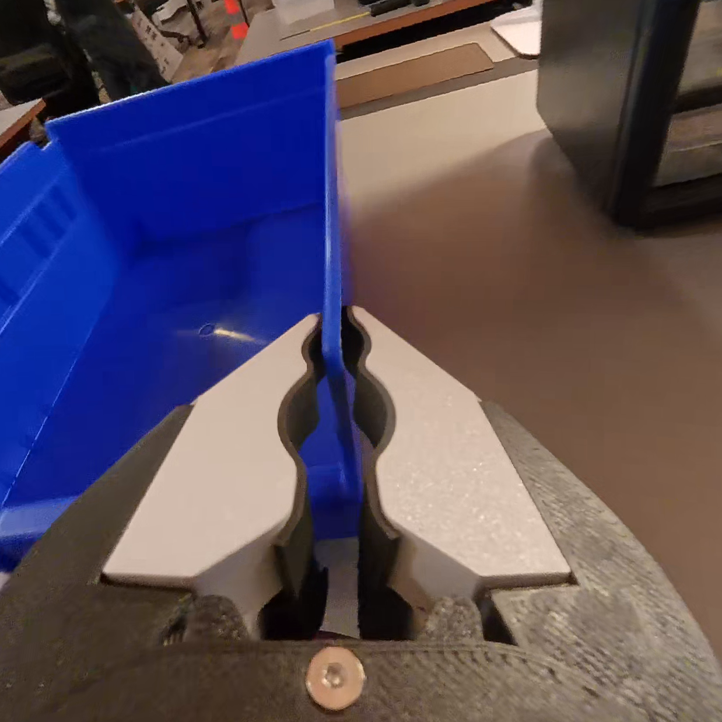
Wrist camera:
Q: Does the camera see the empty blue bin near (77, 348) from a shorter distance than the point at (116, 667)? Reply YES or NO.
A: NO.
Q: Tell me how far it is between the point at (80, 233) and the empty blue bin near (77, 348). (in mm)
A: 86 mm.
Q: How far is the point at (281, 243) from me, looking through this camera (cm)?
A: 33.1 cm.
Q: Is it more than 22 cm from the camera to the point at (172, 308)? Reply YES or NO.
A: YES.
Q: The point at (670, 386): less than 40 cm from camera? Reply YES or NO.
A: YES.
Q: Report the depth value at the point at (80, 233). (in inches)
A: 12.3 in.
